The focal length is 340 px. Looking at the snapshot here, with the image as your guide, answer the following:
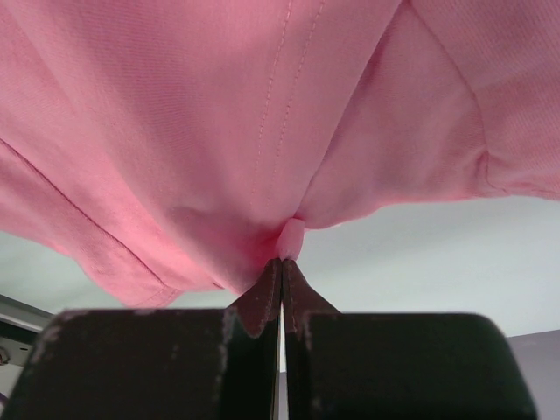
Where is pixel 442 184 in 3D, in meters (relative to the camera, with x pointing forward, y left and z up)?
(0.124, -0.058, 0.010)

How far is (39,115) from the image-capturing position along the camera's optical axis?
0.111 m

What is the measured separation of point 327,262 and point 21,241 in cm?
17.3

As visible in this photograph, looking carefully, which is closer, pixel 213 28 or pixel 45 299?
pixel 213 28

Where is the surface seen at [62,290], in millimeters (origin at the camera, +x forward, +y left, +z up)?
(233, 153, -54)

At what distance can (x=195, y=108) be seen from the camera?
10.9 cm

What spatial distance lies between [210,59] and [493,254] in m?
0.187

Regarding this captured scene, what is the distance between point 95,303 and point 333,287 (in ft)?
0.561

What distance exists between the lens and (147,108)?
0.101 metres

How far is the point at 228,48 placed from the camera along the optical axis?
98 mm

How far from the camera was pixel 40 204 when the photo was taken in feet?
0.460

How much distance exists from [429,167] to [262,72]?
0.066 meters

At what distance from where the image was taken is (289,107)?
11.2 cm

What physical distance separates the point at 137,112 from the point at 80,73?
17 millimetres

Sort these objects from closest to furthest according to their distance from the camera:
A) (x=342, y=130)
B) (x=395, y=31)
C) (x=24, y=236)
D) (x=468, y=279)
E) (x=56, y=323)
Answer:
(x=56, y=323), (x=395, y=31), (x=342, y=130), (x=24, y=236), (x=468, y=279)

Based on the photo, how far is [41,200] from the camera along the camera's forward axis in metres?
0.139

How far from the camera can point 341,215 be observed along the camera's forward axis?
0.488 ft

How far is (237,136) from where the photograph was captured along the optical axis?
0.397ft

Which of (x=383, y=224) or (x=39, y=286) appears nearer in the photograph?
(x=383, y=224)

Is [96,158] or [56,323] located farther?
[96,158]

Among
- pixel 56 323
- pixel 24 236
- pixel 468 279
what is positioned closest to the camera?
pixel 56 323

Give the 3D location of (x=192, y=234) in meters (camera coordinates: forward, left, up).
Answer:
(0.143, 0.038, -0.009)

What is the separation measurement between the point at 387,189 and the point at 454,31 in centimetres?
6.1
